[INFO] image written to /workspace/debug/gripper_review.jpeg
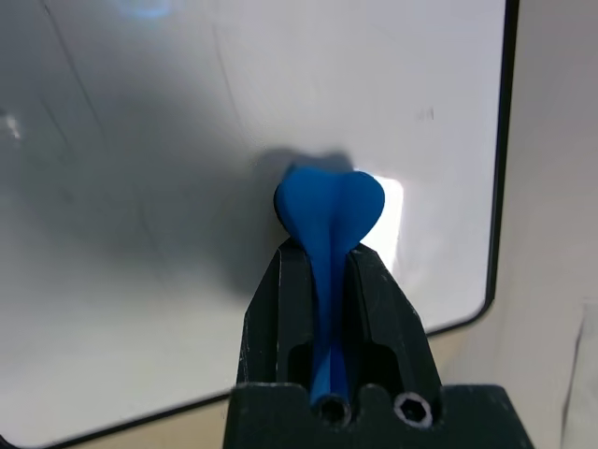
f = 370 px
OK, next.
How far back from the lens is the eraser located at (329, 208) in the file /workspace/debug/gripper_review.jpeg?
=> Approx. 114mm.
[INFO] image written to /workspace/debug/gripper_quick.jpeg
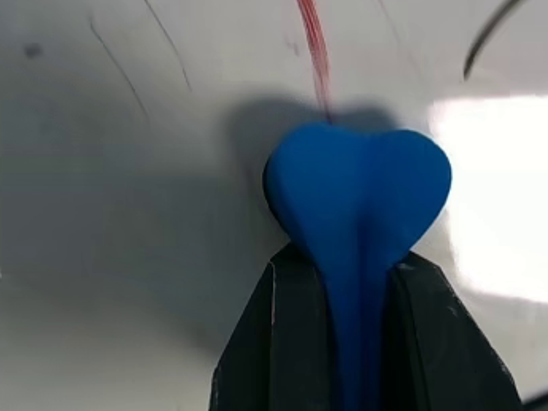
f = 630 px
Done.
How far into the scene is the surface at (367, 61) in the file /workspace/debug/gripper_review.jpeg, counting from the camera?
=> Approx. 122mm.
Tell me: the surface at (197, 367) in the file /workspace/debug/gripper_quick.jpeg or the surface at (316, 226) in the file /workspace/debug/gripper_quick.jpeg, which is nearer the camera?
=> The surface at (316, 226) in the file /workspace/debug/gripper_quick.jpeg.
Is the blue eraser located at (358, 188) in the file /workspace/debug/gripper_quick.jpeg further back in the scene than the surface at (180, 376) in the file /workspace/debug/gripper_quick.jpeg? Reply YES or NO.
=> NO.
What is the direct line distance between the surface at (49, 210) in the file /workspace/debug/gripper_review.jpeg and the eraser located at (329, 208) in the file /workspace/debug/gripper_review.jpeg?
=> Approx. 89mm.
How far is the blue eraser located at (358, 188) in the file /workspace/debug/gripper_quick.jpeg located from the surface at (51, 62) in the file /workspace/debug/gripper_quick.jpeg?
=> Approx. 64mm.
